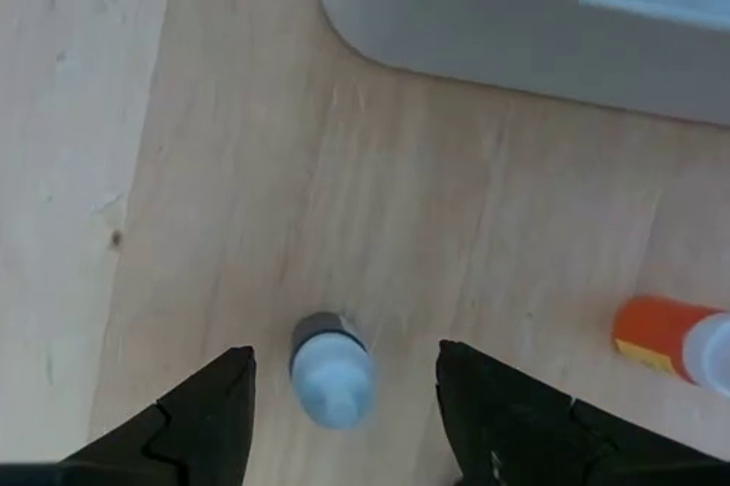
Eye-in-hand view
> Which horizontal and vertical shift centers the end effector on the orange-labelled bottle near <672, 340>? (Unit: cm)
7.7 cm right, 0.3 cm up.
